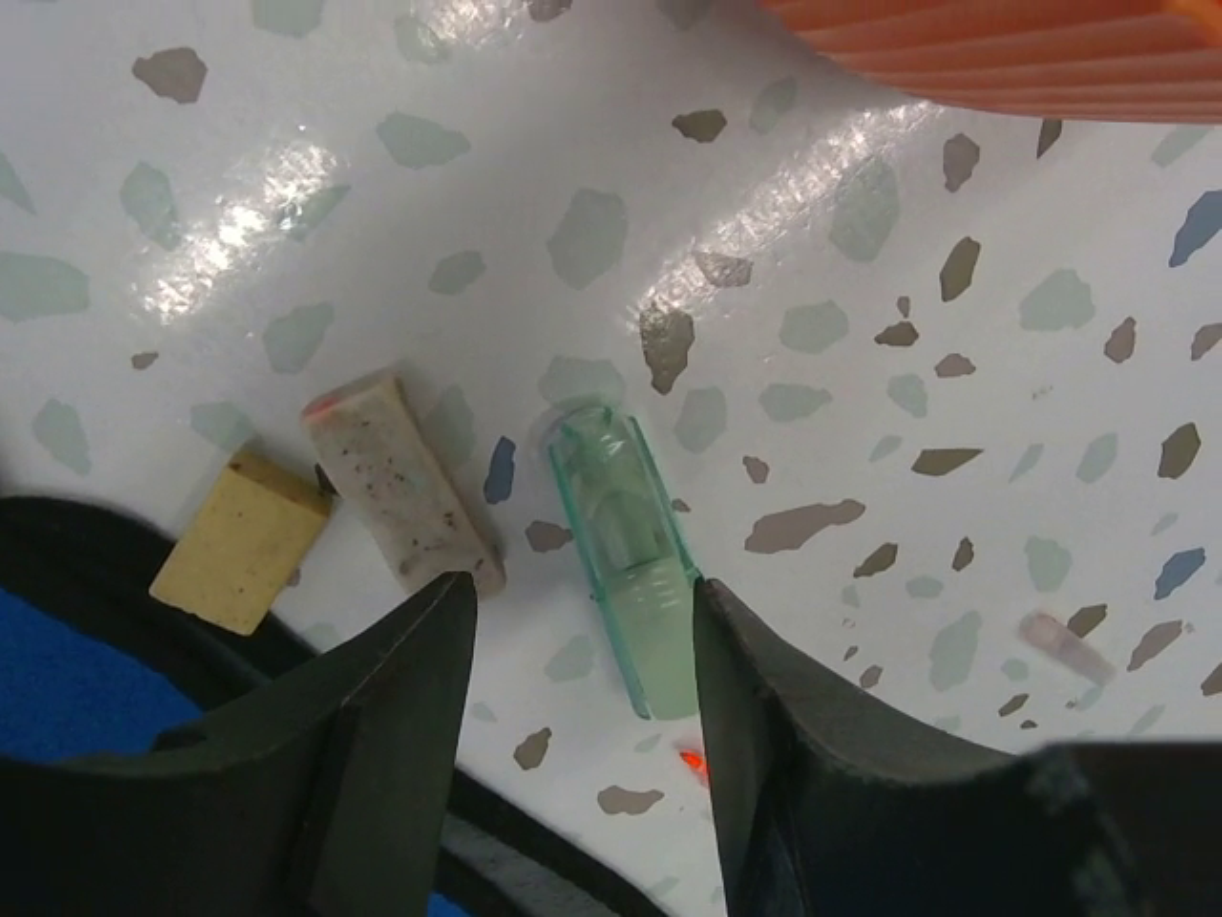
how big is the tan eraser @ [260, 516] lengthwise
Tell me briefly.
It's about 3.4 centimetres long.
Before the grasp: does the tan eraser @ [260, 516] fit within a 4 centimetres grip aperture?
Yep
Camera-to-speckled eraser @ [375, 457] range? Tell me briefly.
I'd estimate 14.9 centimetres.
